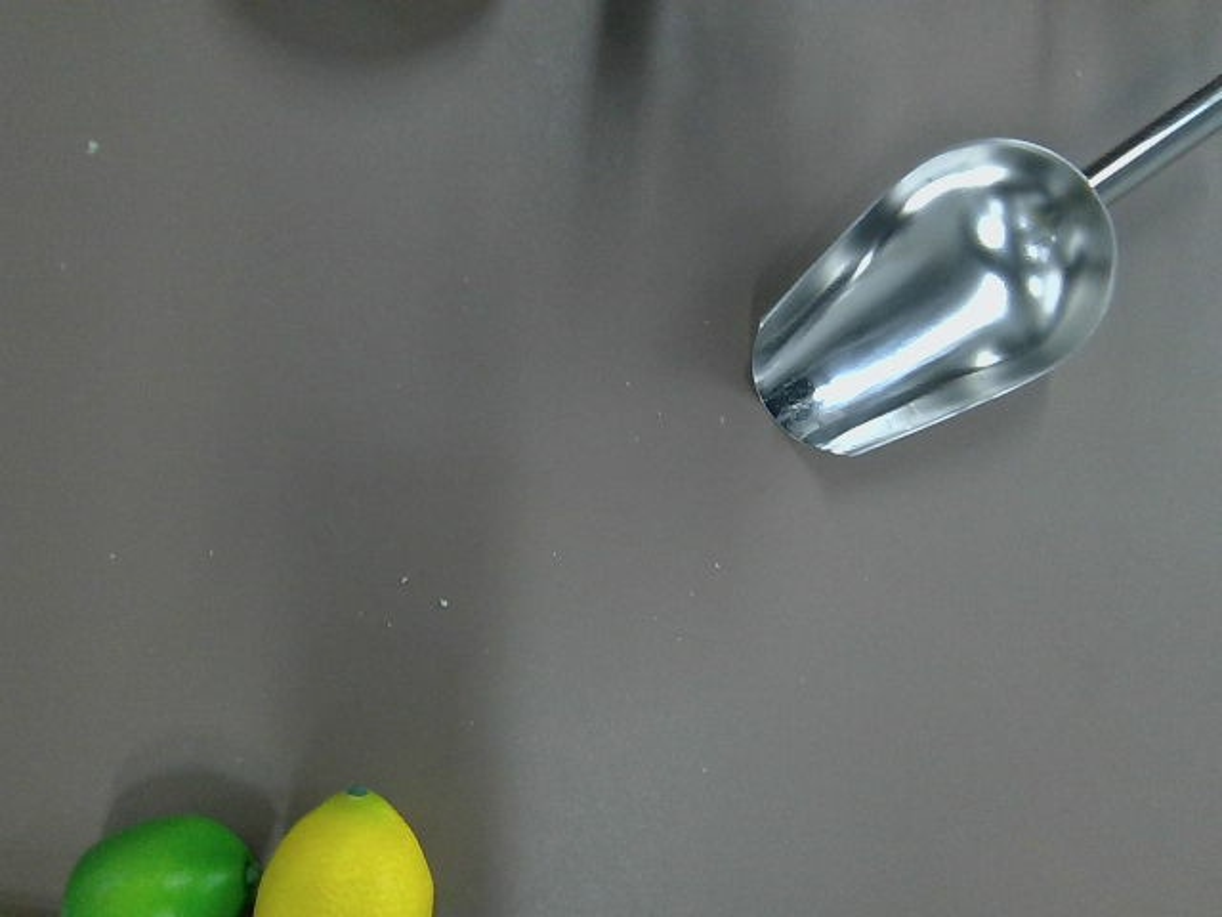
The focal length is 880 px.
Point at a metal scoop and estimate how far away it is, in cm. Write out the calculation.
Location: (969, 281)
Opposite edges: (950, 152), (1052, 368)
Apparent size = sqrt((1052 - 950)**2 + (368 - 152)**2) = 239 px
True size ~ 9.6 cm
Depth = focal length * true size / apparent size = 880 * 9.6 / 239 = 35.3 cm
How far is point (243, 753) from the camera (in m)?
0.372
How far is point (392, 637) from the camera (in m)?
0.376
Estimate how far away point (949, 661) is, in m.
0.384
